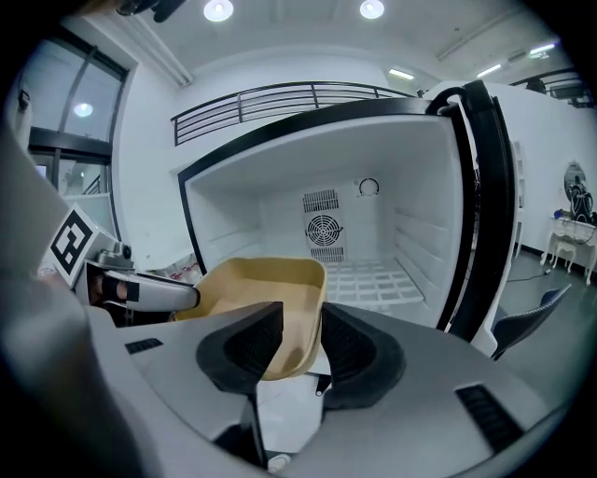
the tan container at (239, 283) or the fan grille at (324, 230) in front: the tan container
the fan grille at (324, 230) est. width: 7.8 centimetres
